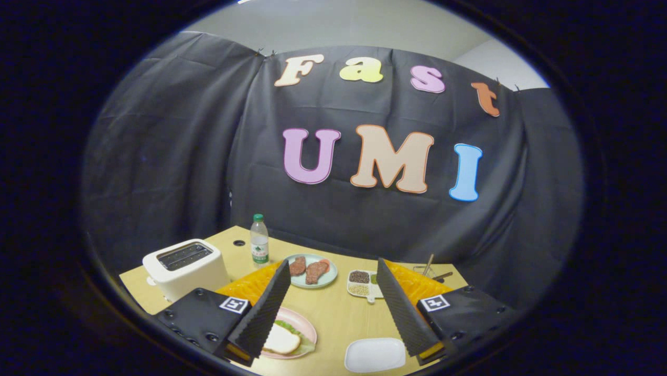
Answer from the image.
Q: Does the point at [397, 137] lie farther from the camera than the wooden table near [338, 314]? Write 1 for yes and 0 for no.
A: 1
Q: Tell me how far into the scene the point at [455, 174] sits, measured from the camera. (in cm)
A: Approximately 67.8 cm.
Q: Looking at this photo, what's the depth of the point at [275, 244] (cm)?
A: Approximately 74.6 cm.
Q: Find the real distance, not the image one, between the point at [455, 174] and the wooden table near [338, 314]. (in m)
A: Approximately 0.821 m.
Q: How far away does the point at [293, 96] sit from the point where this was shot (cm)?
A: Approximately 81.7 cm.
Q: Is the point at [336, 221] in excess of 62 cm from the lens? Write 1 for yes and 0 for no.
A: 1
